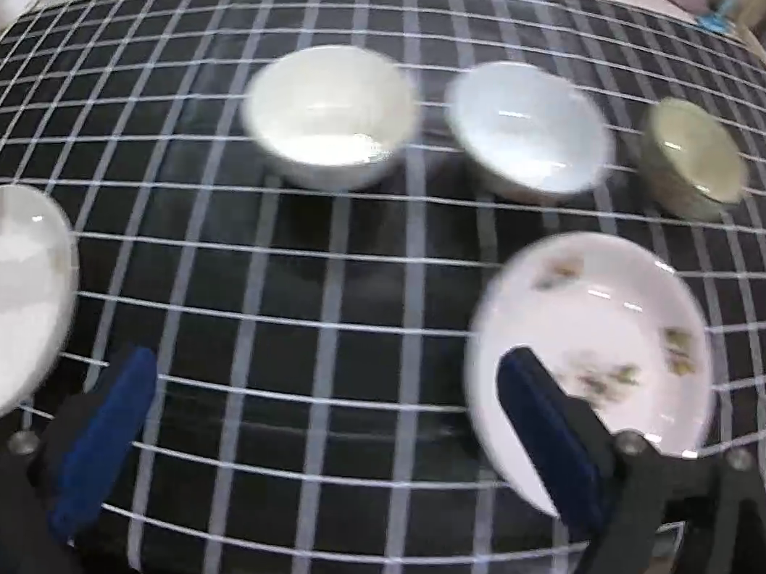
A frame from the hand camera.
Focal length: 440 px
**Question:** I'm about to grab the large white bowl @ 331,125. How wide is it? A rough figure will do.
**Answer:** The large white bowl @ 331,125 is roughly 114 mm across.

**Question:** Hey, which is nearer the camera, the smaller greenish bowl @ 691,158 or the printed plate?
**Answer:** When the smaller greenish bowl @ 691,158 and the printed plate are compared by distance to the camera, the closer is the printed plate.

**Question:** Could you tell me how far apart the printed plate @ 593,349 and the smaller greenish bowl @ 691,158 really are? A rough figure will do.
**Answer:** The printed plate and the smaller greenish bowl @ 691,158 are 213 mm apart.

